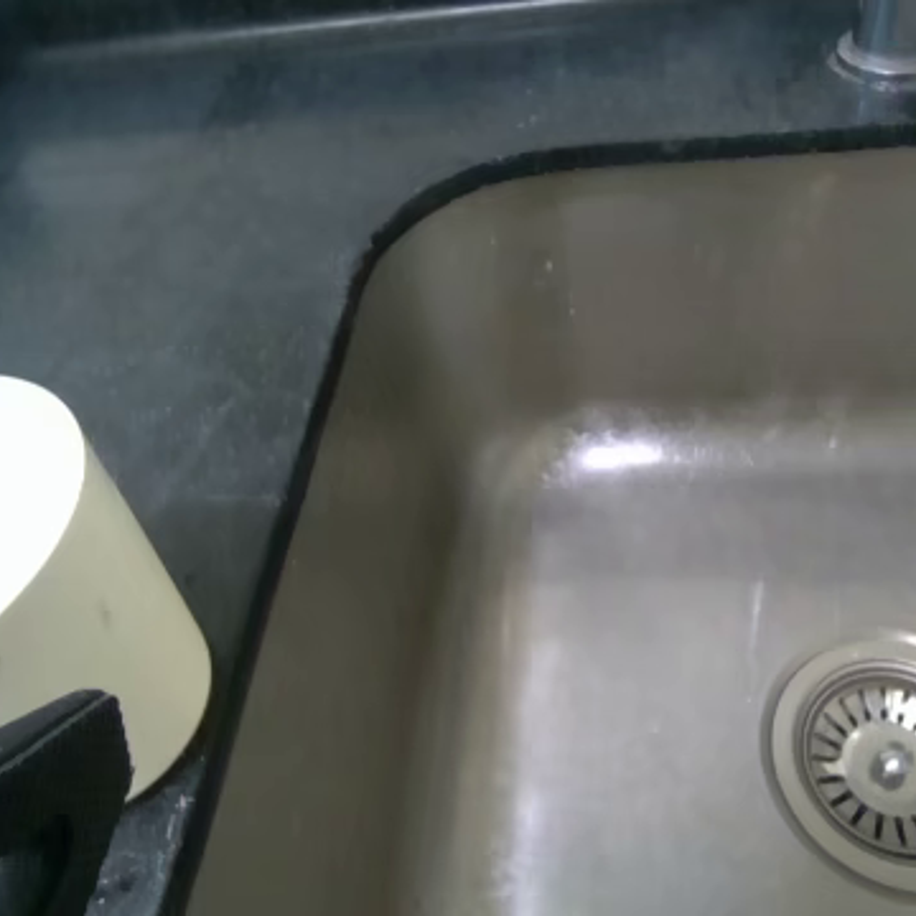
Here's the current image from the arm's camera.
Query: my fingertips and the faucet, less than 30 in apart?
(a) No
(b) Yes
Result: (b)
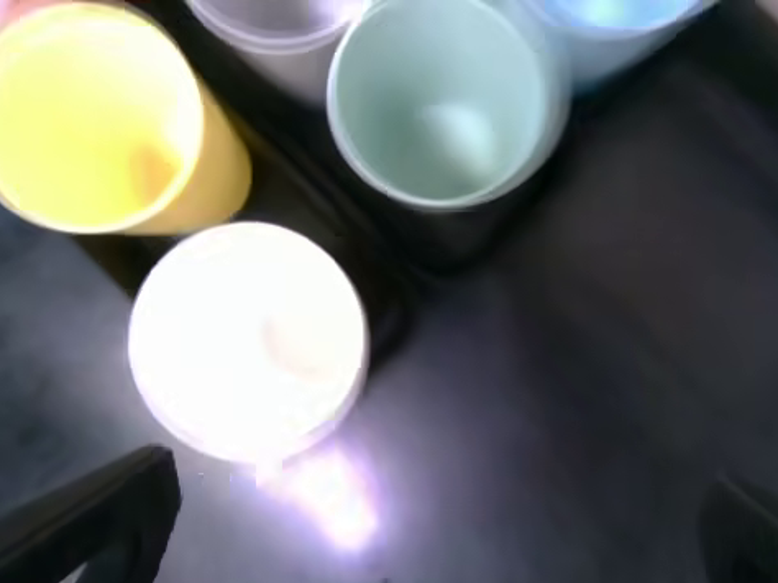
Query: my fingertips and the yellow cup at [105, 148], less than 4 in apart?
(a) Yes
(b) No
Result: (b)
